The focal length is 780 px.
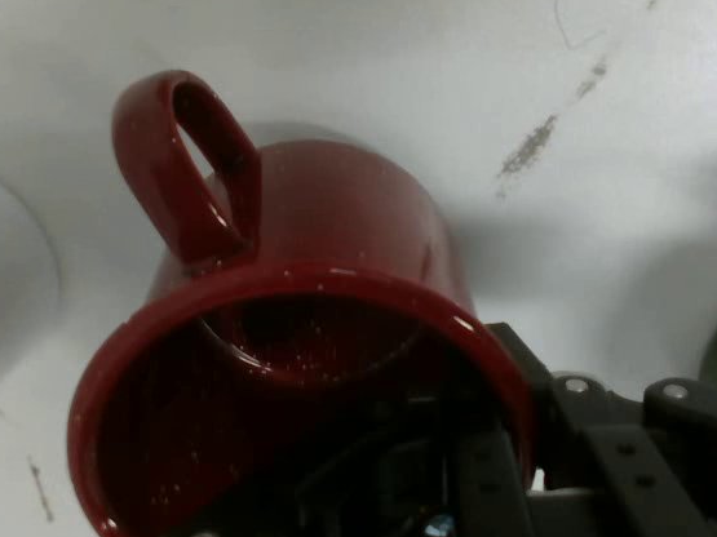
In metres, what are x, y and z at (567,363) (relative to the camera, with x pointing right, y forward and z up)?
(0.070, 0.261, -0.032)

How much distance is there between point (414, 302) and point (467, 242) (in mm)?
116

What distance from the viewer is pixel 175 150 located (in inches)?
5.21

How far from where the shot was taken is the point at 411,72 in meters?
0.23

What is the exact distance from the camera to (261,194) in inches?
6.61

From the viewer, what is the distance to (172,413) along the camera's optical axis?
198mm

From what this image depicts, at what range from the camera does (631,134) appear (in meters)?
0.23

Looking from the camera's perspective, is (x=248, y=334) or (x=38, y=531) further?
(x=38, y=531)

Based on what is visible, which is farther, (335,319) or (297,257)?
(335,319)

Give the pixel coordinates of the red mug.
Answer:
(318, 292)

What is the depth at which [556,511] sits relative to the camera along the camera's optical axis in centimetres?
11.2

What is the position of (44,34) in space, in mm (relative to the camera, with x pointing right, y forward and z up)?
(-93, 235, 70)

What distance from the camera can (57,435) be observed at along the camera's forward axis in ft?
0.96

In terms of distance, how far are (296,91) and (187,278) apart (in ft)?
0.38

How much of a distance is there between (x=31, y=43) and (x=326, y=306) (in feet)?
0.39

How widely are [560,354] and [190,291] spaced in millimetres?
163

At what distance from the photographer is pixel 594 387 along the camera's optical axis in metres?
0.15

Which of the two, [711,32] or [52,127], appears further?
[52,127]
